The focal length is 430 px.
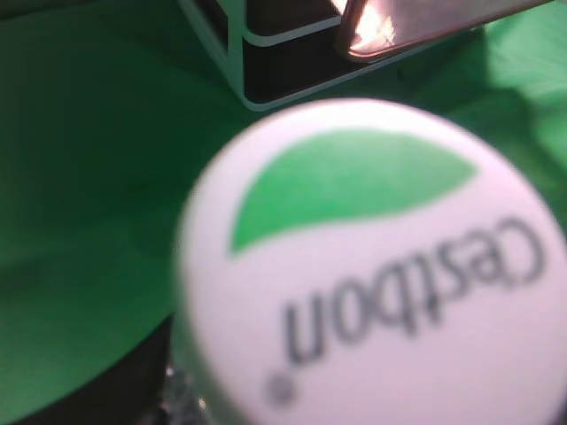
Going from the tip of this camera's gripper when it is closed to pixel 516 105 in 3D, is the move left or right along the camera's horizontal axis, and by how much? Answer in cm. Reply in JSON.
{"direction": "right", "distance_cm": 27.2}

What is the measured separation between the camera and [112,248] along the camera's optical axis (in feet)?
1.310

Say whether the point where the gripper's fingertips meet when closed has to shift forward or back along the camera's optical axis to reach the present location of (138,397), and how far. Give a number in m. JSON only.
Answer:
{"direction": "back", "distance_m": 0.053}

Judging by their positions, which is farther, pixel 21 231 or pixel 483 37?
pixel 483 37

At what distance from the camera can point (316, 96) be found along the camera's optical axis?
0.512 meters

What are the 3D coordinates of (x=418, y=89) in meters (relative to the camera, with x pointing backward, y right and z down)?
(-0.527, 0.163, -0.130)

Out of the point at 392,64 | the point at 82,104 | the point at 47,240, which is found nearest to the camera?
the point at 47,240

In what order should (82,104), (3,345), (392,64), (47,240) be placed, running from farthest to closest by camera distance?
(392,64) > (82,104) > (47,240) > (3,345)

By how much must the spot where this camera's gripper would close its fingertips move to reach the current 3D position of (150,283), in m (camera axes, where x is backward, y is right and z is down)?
(-0.267, -0.120, 0.044)

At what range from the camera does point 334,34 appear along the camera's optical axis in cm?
47.5

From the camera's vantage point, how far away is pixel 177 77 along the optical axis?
507 mm

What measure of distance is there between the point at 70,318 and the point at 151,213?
0.113 meters

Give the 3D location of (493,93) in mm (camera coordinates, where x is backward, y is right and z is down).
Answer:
(-527, 253, -126)

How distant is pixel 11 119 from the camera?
456 mm

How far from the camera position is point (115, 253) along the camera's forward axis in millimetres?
397

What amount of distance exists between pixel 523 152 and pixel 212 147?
34.6 cm

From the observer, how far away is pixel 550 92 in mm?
529

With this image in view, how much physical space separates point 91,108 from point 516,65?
0.516m

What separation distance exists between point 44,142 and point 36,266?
0.135 metres

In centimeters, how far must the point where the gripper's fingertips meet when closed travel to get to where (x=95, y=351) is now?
29.7

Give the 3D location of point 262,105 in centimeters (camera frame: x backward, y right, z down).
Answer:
(-48.8, -2.3, -10.3)

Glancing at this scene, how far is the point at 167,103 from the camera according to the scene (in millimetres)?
487

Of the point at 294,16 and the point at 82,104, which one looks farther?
the point at 82,104

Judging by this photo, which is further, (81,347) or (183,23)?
(183,23)

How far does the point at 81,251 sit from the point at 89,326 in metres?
0.070

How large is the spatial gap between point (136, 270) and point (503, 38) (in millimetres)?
541

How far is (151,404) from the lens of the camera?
0.216 ft
